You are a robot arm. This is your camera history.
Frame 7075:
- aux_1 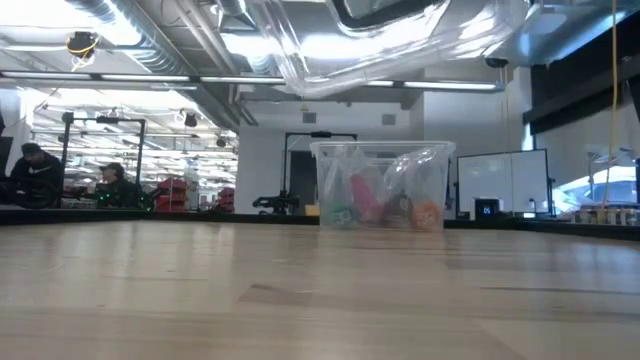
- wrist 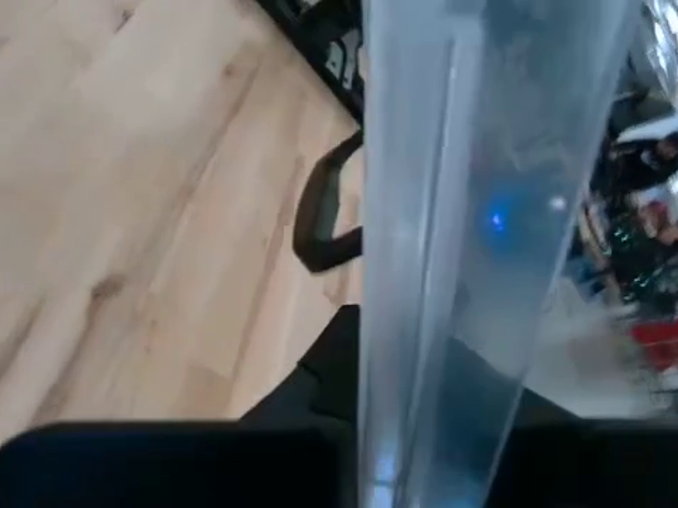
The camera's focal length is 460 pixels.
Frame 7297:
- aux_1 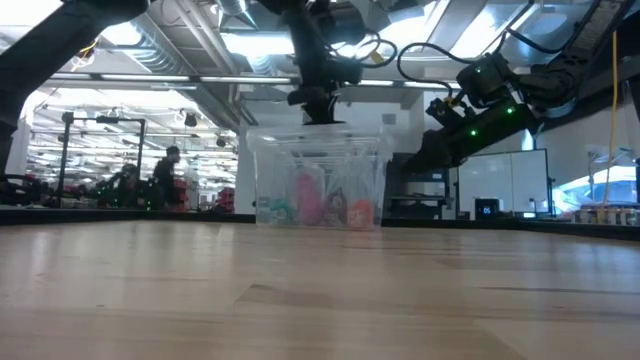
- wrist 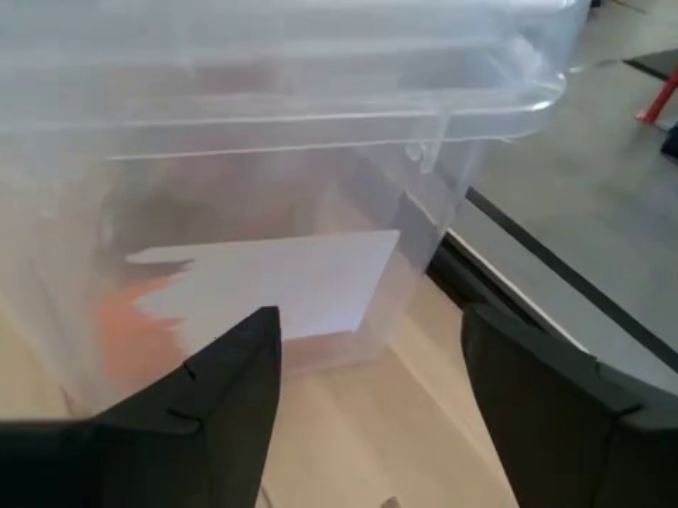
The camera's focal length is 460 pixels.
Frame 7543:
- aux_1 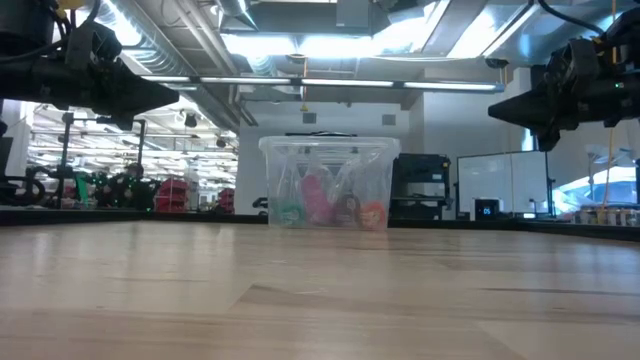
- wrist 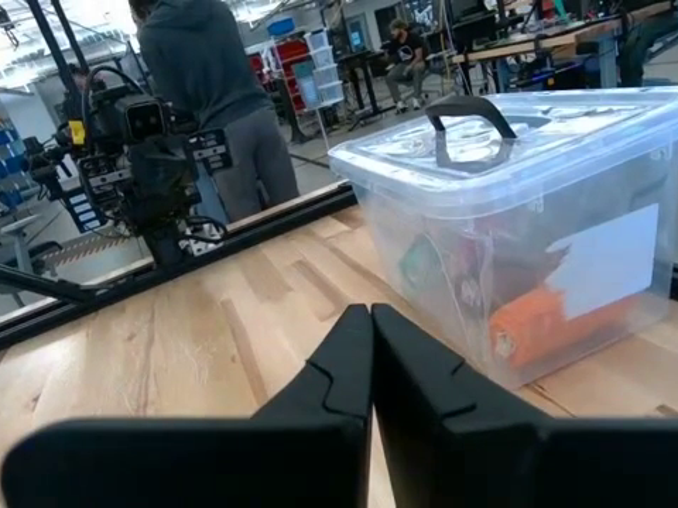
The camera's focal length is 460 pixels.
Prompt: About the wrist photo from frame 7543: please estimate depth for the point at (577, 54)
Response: The depth is 287.1 cm.

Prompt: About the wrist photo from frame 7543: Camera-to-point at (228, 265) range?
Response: Somewhere near 66.4 cm.

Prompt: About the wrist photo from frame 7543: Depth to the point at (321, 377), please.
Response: It's roughly 7.0 cm from the lens.

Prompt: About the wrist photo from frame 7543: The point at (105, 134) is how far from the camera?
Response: I'd say 55.3 cm.

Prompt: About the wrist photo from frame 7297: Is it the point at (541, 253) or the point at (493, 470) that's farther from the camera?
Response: It would be the point at (541, 253).

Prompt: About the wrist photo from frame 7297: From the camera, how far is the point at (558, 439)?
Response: Estimated at 7.1 cm.

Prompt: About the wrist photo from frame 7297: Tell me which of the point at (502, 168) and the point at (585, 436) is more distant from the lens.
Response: The point at (502, 168) sits farther back.

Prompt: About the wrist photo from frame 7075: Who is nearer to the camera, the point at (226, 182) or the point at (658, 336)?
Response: the point at (226, 182)

